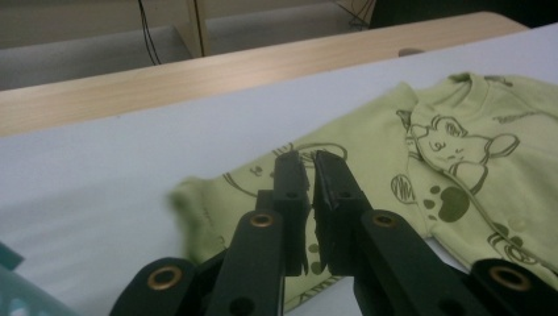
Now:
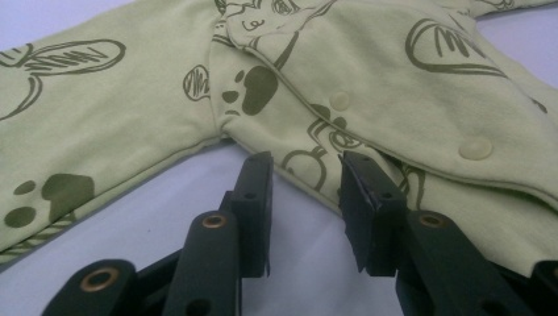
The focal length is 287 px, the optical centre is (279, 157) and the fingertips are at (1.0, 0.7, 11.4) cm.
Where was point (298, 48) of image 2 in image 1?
[488, 180]
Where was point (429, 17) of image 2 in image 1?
out of view
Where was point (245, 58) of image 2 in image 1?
[438, 176]
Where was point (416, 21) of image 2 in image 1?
out of view
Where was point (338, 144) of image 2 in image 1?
[514, 256]
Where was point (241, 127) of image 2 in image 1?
[445, 232]
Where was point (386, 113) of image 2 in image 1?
out of view
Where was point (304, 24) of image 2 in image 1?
[487, 158]
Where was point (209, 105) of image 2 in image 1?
[419, 211]
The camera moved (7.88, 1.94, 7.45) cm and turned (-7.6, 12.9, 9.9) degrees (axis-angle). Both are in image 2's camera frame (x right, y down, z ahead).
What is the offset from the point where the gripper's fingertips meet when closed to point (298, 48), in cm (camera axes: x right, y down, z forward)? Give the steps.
In image 1: (488, 180)
Lens distortion: small
With the camera's turn undone = (488, 180) rotated by (7.6, -12.9, -9.9) degrees = (400, 114)
Parallax in x = 400 - 298 = 102 px
Pixels from centre = 400 - 279 = 121 px
Depth = (focal length * move right - pixels from centre * move ahead) / parallax = (287 * 7.88 - 121 * 7.45) / 102 = (2261.56 - 901.45) / 102 = 1360.11 / 102 = 13.3 cm
Right of the camera = (x - centre x) * depth / focal length = (298 - 279) * 13.3 / 287 = 0.9 cm
Down from the camera = (y - centre y) * depth / focal length = (48 - 157) * 13.3 / 287 = -5.1 cm
Offset = (right, down, depth) - fingertips = (0.9, -5.1, 13.3) - (1.0, 0.7, 11.4) = (-0.1, -5.8, 1.9) cm
If I closed now, would that point be between the fingertips? no
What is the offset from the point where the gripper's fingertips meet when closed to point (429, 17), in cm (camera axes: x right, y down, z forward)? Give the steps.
In image 1: out of view, so can't triangulate
Depth by eye ≈ 12.1 cm
Right of the camera = (x - centre x) * depth / focal length = (429 - 279) * 12.1 / 287 = 6.3 cm
Down from the camera = (y - centre y) * depth / focal length = (17 - 157) * 12.1 / 287 = -5.9 cm
Offset = (right, down, depth) - fingertips = (6.3, -5.9, 12.1) - (1.0, 0.7, 11.4) = (5.3, -6.6, 0.7) cm
If I closed now, would that point be between the fingertips? no
